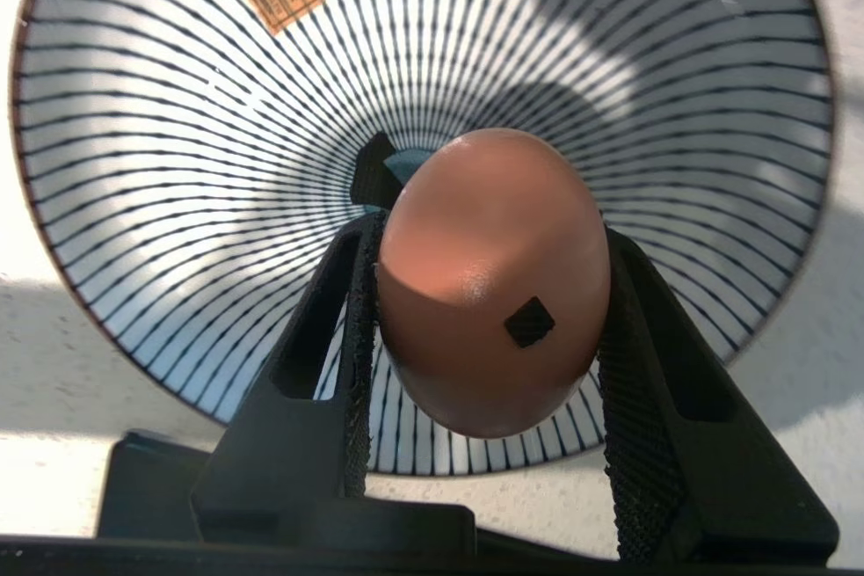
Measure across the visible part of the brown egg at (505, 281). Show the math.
True size: about 4.3 cm
Endpoints: (379, 291), (609, 274)
Size in pixels = sqrt((609 - 379)^2 + (291 - 274)^2) = 231 px
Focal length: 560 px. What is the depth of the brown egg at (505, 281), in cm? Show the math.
Distance from the camera = focal length * true size / size in pixels = 560 * 4.3 / 231 = 10.4 cm
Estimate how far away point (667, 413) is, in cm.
7.9
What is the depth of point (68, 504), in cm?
25.2
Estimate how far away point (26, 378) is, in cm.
21.2
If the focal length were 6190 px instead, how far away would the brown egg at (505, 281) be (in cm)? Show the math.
Distance from the camera = focal length * true size / size in pixels = 6190 * 4.3 / 231 = 115.2 cm
